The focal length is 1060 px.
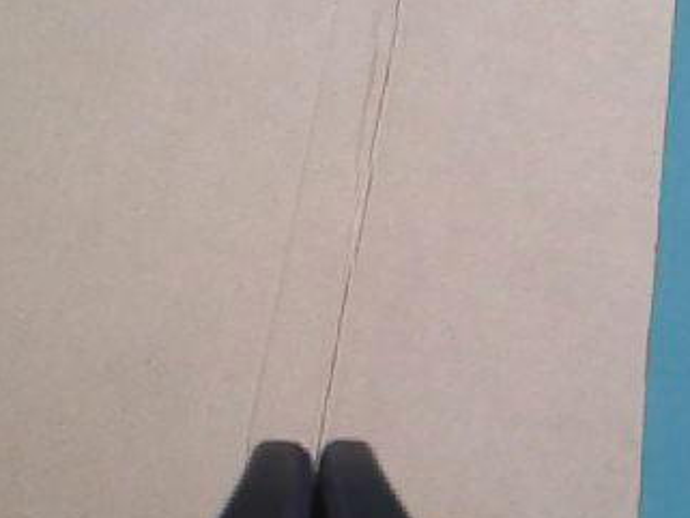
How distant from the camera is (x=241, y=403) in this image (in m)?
0.32

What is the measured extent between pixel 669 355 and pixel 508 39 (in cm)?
12.3

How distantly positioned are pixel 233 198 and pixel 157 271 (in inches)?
1.37

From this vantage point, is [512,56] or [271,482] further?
[512,56]

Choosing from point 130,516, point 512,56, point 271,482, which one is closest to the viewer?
point 271,482

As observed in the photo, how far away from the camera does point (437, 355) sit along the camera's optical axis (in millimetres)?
337

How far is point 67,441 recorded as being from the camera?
31.0cm

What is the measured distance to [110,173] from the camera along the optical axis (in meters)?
0.34

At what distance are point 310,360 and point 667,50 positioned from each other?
0.577ft

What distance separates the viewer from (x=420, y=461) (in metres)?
0.33

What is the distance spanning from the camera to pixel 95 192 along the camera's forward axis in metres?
0.34

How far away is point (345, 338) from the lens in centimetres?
33.4

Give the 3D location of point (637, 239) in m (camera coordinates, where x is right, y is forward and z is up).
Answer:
(0.098, 0.362, 0.007)

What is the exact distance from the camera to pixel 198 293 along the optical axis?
331mm

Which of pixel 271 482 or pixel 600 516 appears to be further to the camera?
pixel 600 516

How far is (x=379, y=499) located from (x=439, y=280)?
24.3cm

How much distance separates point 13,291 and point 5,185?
0.04 meters

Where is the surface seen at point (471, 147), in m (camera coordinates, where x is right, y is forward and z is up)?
(0.043, 0.364, 0.038)

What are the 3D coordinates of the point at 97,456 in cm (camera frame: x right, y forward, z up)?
(-7.2, 31.0, -5.8)

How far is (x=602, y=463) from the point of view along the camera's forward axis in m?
0.33

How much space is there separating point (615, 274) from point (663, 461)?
62 millimetres

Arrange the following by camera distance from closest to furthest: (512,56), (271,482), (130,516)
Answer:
(271,482), (130,516), (512,56)
